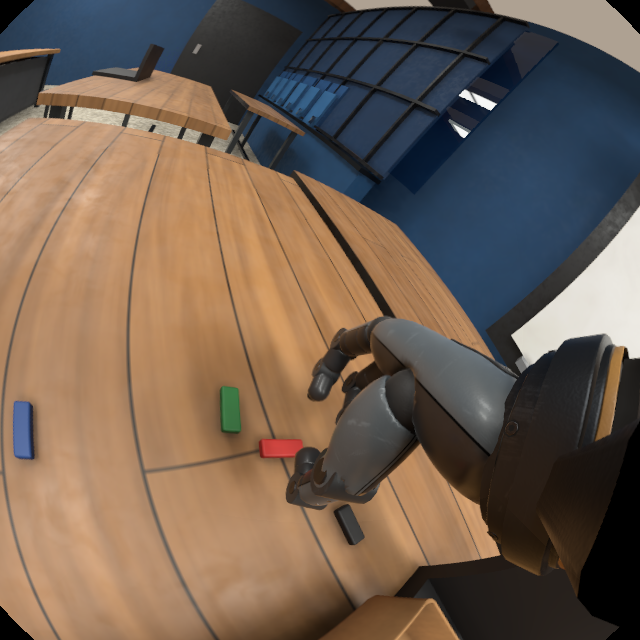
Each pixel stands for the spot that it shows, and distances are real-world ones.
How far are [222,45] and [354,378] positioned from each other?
5759mm

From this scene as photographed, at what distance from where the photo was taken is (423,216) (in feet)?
6.14

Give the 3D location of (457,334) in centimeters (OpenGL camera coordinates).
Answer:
(37.4, -3.9, -63.5)

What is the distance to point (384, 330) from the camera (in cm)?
11.6

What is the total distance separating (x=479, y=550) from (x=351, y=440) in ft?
1.17

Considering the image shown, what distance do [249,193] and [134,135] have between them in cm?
29.2

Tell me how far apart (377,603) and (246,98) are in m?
3.36

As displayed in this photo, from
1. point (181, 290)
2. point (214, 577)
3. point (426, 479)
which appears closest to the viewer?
point (214, 577)

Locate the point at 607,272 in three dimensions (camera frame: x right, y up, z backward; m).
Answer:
(1.452, 0.240, -0.700)

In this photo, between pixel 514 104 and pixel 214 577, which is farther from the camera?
pixel 514 104

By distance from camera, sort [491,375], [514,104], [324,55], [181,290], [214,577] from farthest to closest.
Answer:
[324,55], [514,104], [181,290], [214,577], [491,375]

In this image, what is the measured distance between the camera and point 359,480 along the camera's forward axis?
83 mm

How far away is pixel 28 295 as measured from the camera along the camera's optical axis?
0.11m

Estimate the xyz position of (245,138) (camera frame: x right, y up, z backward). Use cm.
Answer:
(-103.2, 251.5, -286.7)

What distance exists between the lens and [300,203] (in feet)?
1.75

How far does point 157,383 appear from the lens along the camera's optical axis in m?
0.15

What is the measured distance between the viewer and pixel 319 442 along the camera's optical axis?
0.20m

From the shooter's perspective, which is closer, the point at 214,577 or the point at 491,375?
the point at 491,375

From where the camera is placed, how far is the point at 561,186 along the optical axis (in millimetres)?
1024

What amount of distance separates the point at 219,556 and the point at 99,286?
217 millimetres

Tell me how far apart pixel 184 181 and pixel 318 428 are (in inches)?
15.37

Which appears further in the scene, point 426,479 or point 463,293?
point 463,293

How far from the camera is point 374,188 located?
7.354ft
